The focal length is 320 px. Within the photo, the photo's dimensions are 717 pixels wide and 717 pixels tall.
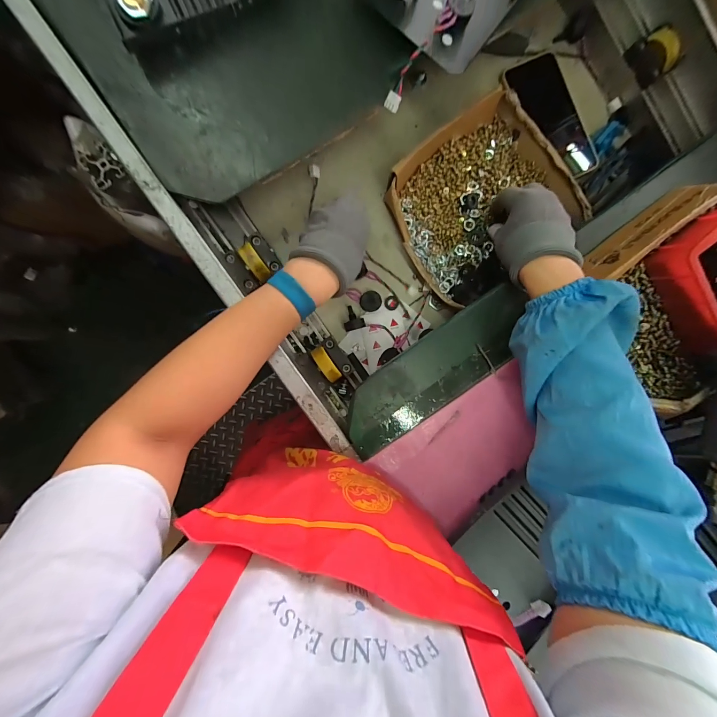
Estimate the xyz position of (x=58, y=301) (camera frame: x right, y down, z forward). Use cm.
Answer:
(-90.5, -17.3, 97.4)

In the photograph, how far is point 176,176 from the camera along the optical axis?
334 mm

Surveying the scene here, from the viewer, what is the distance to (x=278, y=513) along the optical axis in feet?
0.881

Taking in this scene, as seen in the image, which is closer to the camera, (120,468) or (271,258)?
(120,468)

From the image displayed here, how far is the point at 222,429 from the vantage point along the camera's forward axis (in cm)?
110.0

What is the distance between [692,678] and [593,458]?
0.130 m

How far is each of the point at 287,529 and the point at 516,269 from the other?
32.1 centimetres

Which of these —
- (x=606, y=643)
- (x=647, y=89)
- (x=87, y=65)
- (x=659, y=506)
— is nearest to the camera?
(x=606, y=643)

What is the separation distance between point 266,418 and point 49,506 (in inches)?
35.96

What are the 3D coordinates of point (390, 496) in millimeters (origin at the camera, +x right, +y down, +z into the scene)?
(31, 132, 308)

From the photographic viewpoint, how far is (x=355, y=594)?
0.227 m

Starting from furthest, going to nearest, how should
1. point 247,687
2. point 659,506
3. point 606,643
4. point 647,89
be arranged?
point 647,89, point 659,506, point 606,643, point 247,687

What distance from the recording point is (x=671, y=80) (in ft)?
1.345

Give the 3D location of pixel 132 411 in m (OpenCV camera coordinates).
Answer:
(-0.177, 0.042, 0.252)

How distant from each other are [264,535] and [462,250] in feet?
1.259

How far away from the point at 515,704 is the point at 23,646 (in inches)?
10.18

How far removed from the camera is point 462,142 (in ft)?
1.339

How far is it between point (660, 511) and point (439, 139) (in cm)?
42.8

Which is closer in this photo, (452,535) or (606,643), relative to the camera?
(606,643)

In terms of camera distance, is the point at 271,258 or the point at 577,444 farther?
the point at 271,258

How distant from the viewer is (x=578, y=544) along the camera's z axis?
24.1cm

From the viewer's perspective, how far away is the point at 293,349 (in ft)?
1.325

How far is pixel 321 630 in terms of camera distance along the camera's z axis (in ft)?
0.665
